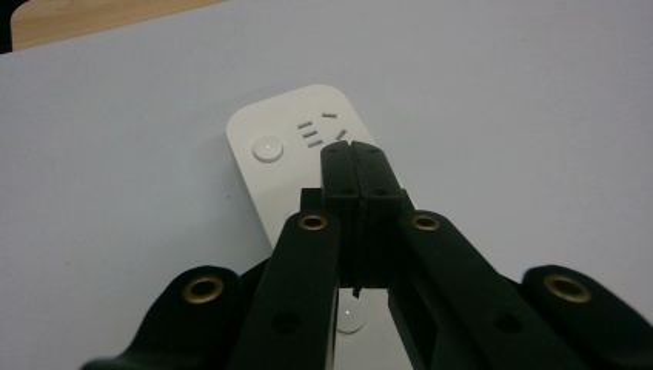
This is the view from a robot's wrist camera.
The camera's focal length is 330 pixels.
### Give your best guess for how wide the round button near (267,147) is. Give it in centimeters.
About 1.5 centimeters.

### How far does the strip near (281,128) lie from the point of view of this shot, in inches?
About 6.9 inches.

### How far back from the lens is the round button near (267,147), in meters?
About 0.166 meters.

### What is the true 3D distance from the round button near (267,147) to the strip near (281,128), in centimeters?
About 1.5 centimeters.

